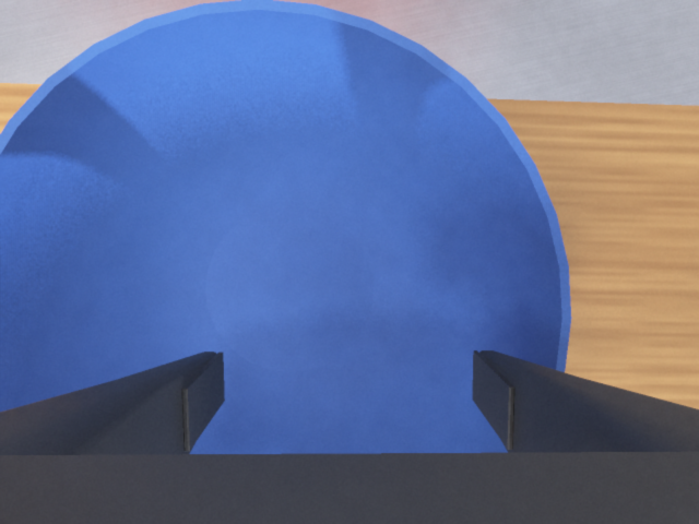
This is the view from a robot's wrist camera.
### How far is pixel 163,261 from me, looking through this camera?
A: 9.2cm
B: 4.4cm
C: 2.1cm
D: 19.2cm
D

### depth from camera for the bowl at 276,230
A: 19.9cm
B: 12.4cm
A

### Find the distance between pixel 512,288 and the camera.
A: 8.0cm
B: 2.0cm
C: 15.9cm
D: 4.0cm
C

